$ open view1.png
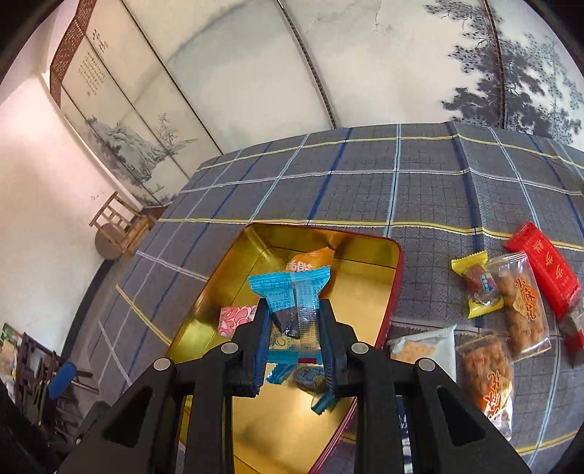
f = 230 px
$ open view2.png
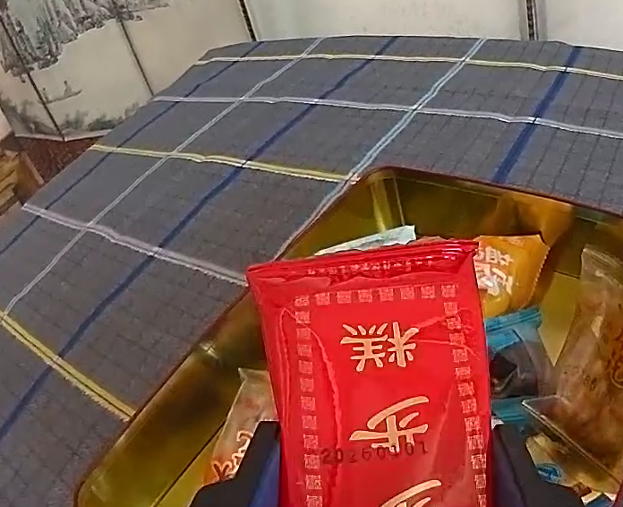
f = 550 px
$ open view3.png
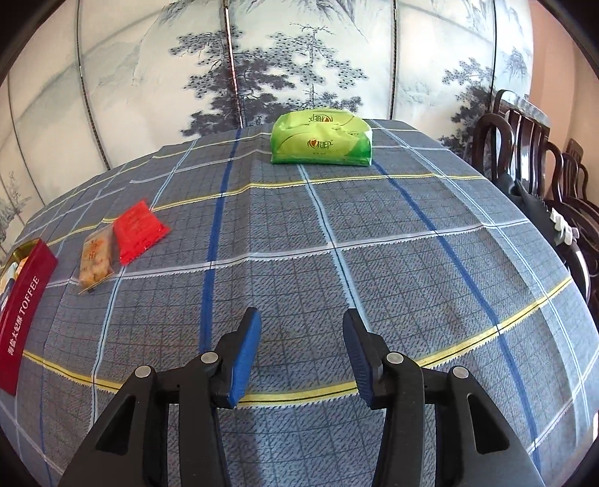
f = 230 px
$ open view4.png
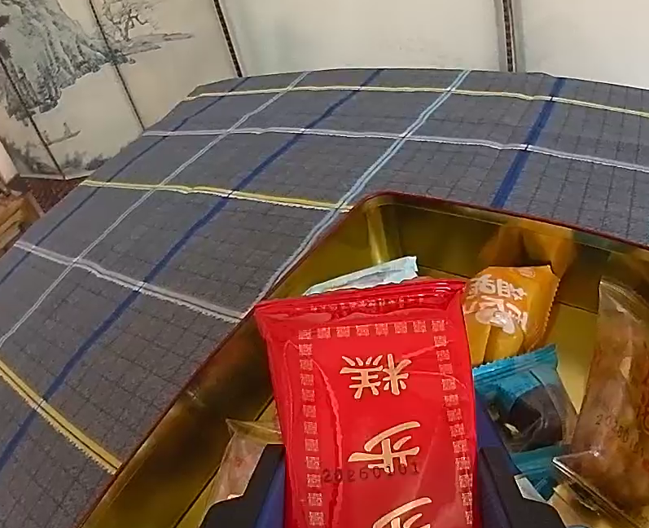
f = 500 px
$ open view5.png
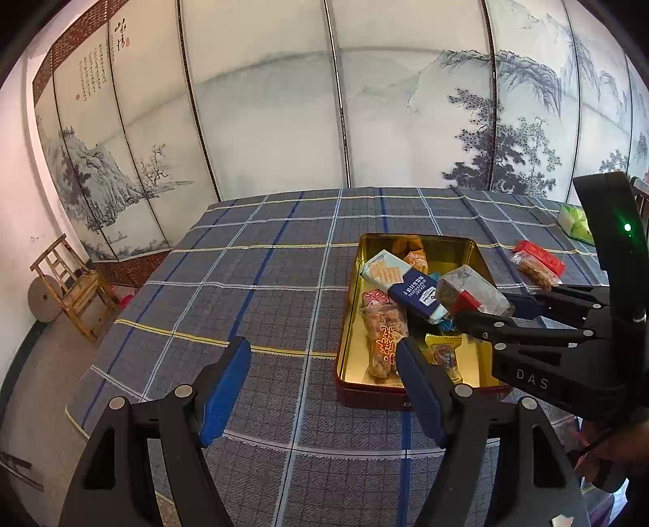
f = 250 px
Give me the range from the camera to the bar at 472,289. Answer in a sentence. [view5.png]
From where the picture was taken, the bar at 472,289 is about 0.168 m away.

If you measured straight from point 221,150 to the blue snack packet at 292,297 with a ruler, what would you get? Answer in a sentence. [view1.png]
Taking depth into account, point 221,150 and the blue snack packet at 292,297 are 0.898 m apart.

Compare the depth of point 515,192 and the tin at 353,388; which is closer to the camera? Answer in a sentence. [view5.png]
Weighing point 515,192 against the tin at 353,388 for camera distance, the nearer is the tin at 353,388.

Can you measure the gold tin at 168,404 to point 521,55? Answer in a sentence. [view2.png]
The distance of the gold tin at 168,404 from point 521,55 is about 0.461 m.

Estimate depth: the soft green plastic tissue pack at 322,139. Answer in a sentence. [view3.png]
Relative to the camera, the soft green plastic tissue pack at 322,139 sits at a depth of 0.265 m.

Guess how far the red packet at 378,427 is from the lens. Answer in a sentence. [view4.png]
Along the camera's viewing axis, the red packet at 378,427 is 0.115 m out.

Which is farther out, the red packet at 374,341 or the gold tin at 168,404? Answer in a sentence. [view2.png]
Between the gold tin at 168,404 and the red packet at 374,341, the one that lies farther from the camera is the gold tin.

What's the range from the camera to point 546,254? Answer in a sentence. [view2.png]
Point 546,254 has a depth from the camera of 0.267 m.

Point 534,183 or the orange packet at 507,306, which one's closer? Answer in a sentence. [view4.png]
Comparing the orange packet at 507,306 with point 534,183, the nearer to the camera is the orange packet at 507,306.

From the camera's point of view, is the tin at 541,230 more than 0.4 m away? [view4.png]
no

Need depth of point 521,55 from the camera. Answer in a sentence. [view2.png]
The z-distance from the camera to point 521,55 is 0.495 m.

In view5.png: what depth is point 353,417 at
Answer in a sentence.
The distance between the lens and point 353,417 is 0.210 m.

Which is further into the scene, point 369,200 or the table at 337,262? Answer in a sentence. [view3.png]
Measured from the camera, the farther of point 369,200 and the table at 337,262 is point 369,200.

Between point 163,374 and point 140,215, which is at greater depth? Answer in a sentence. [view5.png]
Of the pair point 163,374 and point 140,215, the one farther out is point 140,215.

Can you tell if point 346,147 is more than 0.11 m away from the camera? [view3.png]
yes

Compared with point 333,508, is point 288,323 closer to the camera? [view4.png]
no

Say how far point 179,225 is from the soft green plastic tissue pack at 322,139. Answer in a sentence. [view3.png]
The real-world distance between point 179,225 and the soft green plastic tissue pack at 322,139 is approximately 0.200 m.

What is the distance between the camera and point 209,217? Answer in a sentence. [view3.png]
The distance from the camera to point 209,217 comes out to 0.228 m.

